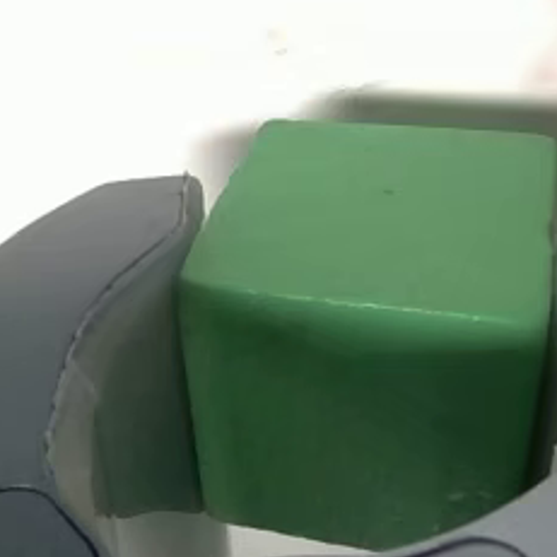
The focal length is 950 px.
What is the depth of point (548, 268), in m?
0.098
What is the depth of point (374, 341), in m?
0.098
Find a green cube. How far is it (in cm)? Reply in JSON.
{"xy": [372, 324], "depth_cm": 9.7}
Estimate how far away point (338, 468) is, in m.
0.109
